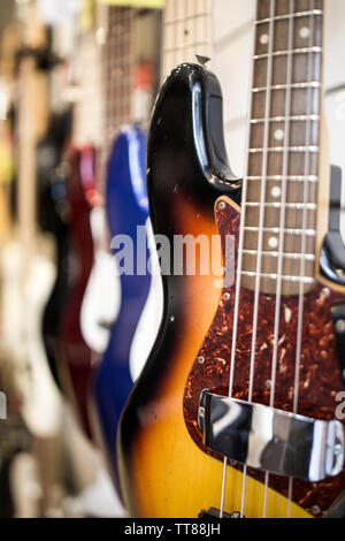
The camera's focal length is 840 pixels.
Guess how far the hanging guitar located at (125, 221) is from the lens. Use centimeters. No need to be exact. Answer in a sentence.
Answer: The range from the camera to the hanging guitar located at (125, 221) is 95 cm.
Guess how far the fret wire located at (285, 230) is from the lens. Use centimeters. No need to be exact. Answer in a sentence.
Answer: The range from the camera to the fret wire located at (285, 230) is 70 cm.
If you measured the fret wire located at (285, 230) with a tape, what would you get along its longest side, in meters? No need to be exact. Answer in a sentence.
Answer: A ruler laid along the fret wire located at (285, 230) would read about 0.06 m.
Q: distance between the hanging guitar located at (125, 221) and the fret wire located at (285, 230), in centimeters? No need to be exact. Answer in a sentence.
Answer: The distance from the hanging guitar located at (125, 221) to the fret wire located at (285, 230) is 29 cm.
